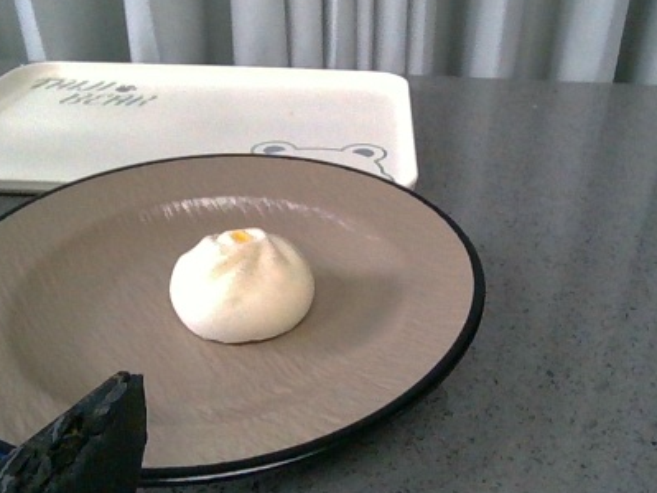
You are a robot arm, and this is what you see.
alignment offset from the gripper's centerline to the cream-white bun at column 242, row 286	4.8 centimetres left, then 7.1 centimetres down
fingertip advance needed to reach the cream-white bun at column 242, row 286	13.7 centimetres
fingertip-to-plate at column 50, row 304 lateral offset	13.4 centimetres left
